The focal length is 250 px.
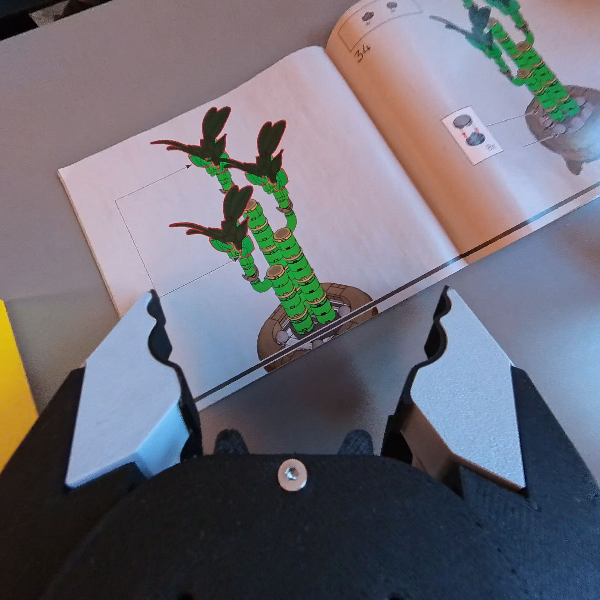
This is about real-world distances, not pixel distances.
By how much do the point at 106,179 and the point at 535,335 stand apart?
0.906 ft

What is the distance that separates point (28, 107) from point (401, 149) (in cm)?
25.2

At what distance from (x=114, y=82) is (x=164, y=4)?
7.2cm

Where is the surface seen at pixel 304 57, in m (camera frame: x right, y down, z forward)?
(0.003, -0.162, 0.168)

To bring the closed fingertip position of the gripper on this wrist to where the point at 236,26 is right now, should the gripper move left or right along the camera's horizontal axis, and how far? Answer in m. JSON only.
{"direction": "left", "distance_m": 0.044}

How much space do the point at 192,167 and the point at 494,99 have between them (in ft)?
0.630

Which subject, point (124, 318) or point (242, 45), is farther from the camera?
point (242, 45)

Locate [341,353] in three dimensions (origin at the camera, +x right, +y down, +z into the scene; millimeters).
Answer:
(24, 30, 143)

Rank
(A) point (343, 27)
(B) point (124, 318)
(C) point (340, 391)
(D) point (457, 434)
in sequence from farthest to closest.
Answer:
1. (A) point (343, 27)
2. (C) point (340, 391)
3. (B) point (124, 318)
4. (D) point (457, 434)

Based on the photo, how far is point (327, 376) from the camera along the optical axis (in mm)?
141

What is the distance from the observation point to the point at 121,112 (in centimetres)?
17.0

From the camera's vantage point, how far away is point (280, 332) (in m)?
0.145

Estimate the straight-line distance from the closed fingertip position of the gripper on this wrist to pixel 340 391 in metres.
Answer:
0.070

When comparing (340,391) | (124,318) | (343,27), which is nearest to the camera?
(124,318)

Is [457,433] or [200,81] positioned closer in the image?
[457,433]

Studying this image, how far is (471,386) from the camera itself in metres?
0.072

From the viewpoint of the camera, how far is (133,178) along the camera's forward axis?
0.162 meters

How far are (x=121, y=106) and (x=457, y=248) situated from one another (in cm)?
23.8

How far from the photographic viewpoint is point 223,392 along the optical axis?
14.0 centimetres

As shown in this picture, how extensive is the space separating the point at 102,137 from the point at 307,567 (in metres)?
0.237

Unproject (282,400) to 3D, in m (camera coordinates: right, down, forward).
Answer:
(-0.009, 0.056, 0.140)

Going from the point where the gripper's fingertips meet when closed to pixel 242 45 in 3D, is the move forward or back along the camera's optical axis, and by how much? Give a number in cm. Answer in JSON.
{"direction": "forward", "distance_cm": 2.4}

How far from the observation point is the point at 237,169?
0.161m

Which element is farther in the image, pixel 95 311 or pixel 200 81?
pixel 200 81

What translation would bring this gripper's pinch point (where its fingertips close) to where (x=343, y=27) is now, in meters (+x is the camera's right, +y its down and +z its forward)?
(0.029, -0.161, 0.010)

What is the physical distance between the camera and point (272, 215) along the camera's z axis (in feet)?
0.511

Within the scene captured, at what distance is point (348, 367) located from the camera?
0.466 ft
